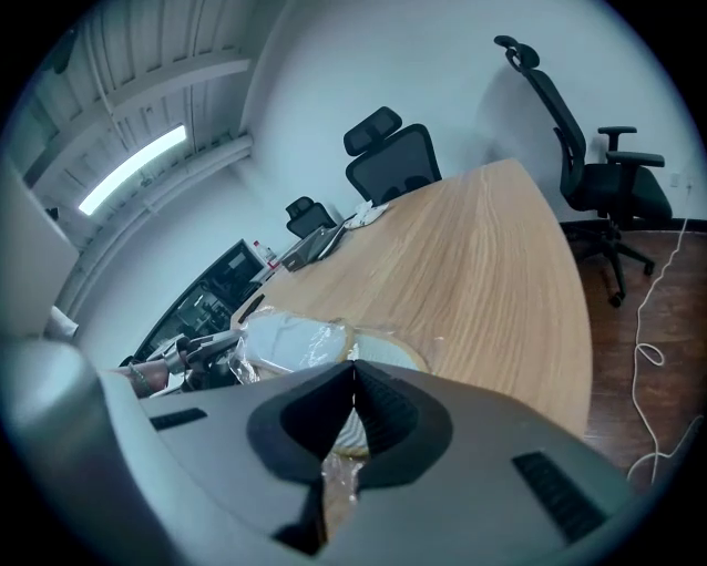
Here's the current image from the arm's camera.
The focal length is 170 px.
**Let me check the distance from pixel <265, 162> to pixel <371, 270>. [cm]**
277.3 cm.

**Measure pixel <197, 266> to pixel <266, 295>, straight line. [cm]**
250.8 cm.

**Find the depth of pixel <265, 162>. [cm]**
197.4 cm.

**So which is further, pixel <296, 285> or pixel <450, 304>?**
Pixel <296, 285>.

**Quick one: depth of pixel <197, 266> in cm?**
206.2 cm.

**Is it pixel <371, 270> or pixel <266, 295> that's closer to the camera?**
Pixel <371, 270>.

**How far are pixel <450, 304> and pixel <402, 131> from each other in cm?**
102.9 cm.

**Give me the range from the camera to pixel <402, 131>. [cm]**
70.4 cm.

